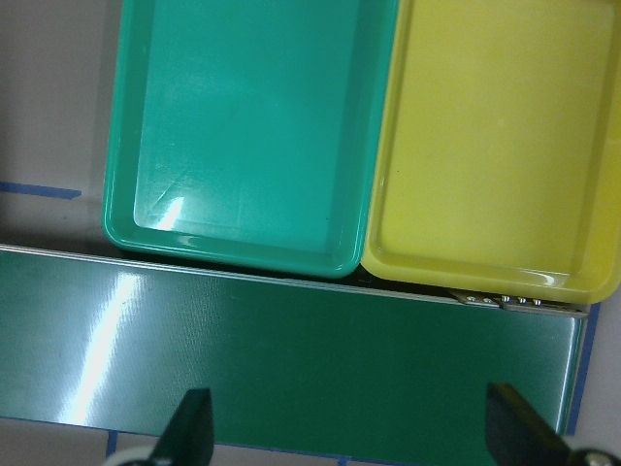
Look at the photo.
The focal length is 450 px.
The 3D distance between point [480, 83] and point [63, 198] comes to forty-three centimetres.
The segment joining point [499, 189] and point [344, 160] has a length of sixteen centimetres.
In this image, the depth of point [480, 83] is roughly forty-five centimetres.
The range from the camera to point [268, 255] is forty-four centimetres.
The estimated depth of point [63, 198] from the camera is forty-five centimetres.
